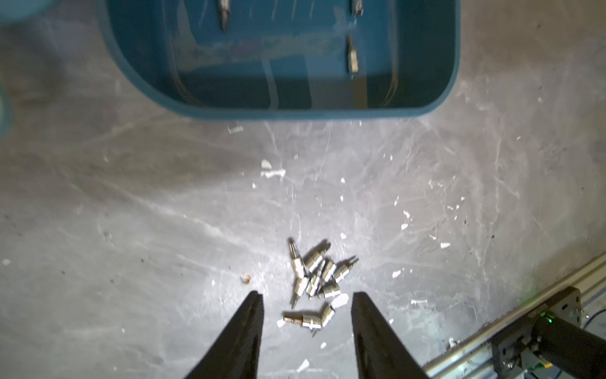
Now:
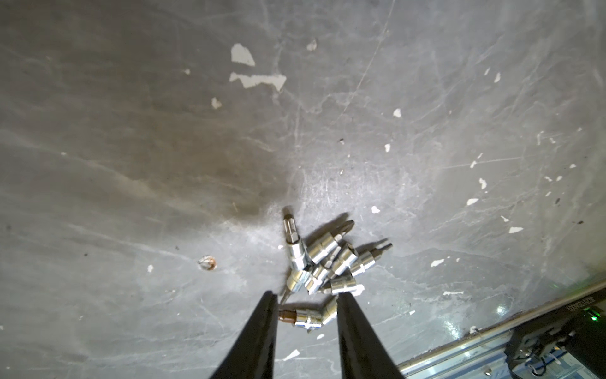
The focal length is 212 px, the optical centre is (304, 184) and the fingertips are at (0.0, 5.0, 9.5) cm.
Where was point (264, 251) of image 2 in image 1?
[278, 268]
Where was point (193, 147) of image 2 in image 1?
[243, 207]
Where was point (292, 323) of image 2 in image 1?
[300, 324]
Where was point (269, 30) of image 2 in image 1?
[277, 152]
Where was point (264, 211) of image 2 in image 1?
[278, 241]
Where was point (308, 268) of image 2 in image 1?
[306, 276]
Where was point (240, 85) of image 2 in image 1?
[265, 176]
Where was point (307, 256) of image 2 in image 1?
[305, 268]
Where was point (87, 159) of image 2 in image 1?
[194, 217]
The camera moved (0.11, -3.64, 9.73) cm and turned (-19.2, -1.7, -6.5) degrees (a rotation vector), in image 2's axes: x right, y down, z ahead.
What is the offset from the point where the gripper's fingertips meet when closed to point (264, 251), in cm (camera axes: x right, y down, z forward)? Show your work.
Match in image 1: (278, 268)
Lens distortion: small
With the camera's turn undone = (278, 268) rotated by (19.2, 1.7, 6.5) degrees = (281, 190)
Disparity in y = 190 - 251 = -61 px
Pixels from centre = 190 - 184 = 6 px
Depth = (focal length * move down - pixels from centre * move ahead) / disparity = (212 * (-3.64) - 6 * 9.73) / (-61) = (-771.68 - 58.38) / (-61) = -830.06 / (-61) = 13.6 cm
Right of the camera ≈ -2.6 cm
Down from the camera ≈ 4.1 cm
Offset = (right, down, depth) - fingertips = (-2.6, 4.1, 13.6) - (0.0, 5.0, 9.5) = (-2.6, -0.9, 4.1) cm
Between the fingers? no
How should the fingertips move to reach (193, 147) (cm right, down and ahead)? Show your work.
Match in image 1: (243, 207)
Lens distortion: small
With the camera's turn undone = (243, 207) rotated by (19.2, 1.7, 6.5) degrees = (250, 128)
Disparity in x = 250 - 193 = 57 px
Pixels from centre = 250 - 304 = -54 px
Depth = (focal length * move right - pixels from centre * move ahead) / disparity = (212 * 0.11 - (-54) * 9.73) / 57 = (23.32 - (-525.42)) / 57 = 548.74 / 57 = 9.6 cm
Right of the camera ≈ -5.0 cm
Down from the camera ≈ -1.5 cm
Offset = (right, down, depth) - fingertips = (-5.0, -1.5, 9.6) - (0.0, 5.0, 9.5) = (-5.0, -6.5, 0.1) cm
Between the fingers? no
